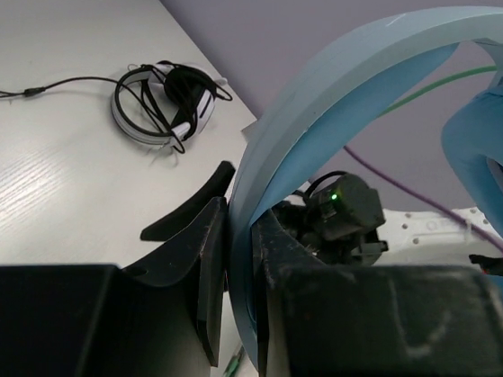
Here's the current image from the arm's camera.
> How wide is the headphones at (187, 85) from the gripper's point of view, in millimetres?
159 millimetres
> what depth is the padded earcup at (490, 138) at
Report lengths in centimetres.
Roughly 15.3 centimetres from the viewpoint.
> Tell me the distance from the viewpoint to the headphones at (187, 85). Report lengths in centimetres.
It's about 63.4 centimetres away.
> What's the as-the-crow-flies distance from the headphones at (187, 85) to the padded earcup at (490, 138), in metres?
I get 0.546 metres.
